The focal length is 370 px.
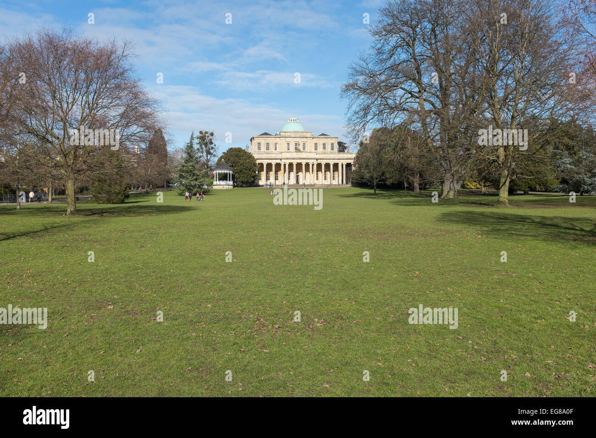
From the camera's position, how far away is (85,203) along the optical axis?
4169 cm

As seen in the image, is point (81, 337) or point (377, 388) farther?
point (81, 337)

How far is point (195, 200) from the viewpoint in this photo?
161 ft

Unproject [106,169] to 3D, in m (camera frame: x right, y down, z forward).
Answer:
(-12.06, -3.10, 23.45)

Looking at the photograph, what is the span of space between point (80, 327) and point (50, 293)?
2.67 m

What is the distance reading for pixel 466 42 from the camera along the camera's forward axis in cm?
3033

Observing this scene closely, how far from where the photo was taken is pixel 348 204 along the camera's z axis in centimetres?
3734

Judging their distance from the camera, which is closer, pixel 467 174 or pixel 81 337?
pixel 81 337

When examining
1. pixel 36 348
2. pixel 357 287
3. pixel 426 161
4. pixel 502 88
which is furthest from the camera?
pixel 426 161

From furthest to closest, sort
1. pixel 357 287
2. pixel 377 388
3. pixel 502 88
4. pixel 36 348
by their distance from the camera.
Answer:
pixel 502 88, pixel 357 287, pixel 36 348, pixel 377 388

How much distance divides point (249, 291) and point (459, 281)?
5.12 m

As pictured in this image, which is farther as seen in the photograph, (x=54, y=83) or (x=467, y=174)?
(x=467, y=174)

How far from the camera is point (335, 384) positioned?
4.60 m

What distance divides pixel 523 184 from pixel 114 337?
55.8 m

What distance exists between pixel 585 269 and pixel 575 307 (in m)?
3.72

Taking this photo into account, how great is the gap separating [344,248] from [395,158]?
82.1 feet

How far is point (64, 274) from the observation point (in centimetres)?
998

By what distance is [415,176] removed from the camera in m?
58.5

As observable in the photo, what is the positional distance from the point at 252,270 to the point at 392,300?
13.9 feet

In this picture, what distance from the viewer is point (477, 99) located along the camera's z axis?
97.6 feet

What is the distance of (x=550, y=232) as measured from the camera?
16203 mm

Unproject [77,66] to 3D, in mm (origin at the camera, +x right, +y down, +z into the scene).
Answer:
(-13883, -9635, 23516)

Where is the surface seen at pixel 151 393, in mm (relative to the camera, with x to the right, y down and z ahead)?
(-1749, 2082, 4441)
